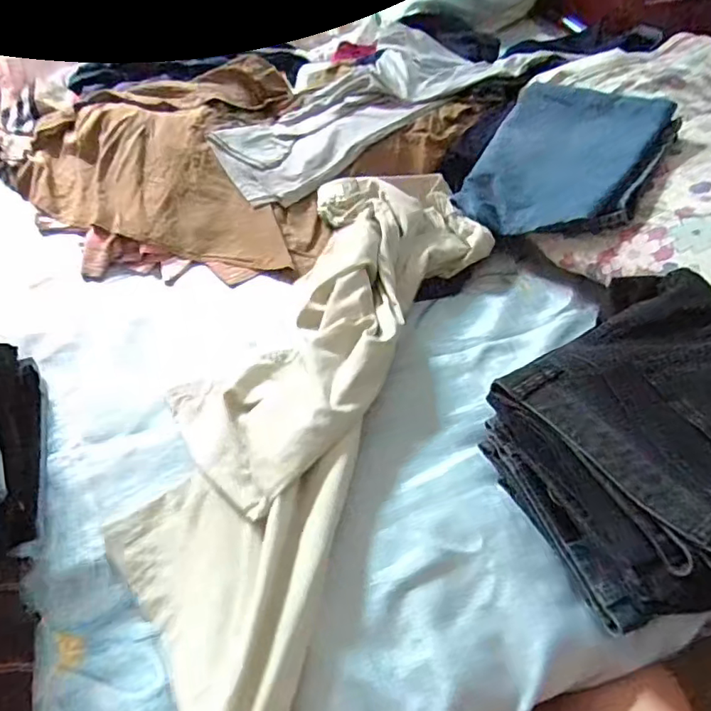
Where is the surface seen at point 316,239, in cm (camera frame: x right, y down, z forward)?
(-5.8, -17.3, 83.5)

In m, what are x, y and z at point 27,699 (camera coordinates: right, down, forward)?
(-0.264, 0.276, 0.449)

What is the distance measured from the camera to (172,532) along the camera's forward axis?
1.719 feet

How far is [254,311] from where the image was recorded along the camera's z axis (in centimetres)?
71.8

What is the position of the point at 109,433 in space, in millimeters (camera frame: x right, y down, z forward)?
(-268, 85, 608)

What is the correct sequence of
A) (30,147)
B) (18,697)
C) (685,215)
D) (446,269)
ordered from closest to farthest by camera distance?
(18,697)
(685,215)
(446,269)
(30,147)

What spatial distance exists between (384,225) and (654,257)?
1.057 ft

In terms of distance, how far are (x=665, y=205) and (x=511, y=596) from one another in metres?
0.486

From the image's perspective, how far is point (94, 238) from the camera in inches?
30.55

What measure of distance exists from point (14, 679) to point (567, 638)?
461 millimetres

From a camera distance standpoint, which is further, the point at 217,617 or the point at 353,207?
the point at 353,207

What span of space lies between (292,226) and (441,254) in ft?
0.797

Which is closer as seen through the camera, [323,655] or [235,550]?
[323,655]

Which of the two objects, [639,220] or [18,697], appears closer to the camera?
[18,697]

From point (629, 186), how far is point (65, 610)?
2.464 ft

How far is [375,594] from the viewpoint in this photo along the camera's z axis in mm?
506

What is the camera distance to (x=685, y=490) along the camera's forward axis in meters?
0.446

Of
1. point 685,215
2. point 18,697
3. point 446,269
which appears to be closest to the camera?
point 18,697

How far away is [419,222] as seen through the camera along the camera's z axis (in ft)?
2.484

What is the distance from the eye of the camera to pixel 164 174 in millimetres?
844

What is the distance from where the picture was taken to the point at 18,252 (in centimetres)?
78.0

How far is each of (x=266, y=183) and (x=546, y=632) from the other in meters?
0.698

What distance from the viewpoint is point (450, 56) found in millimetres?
1004
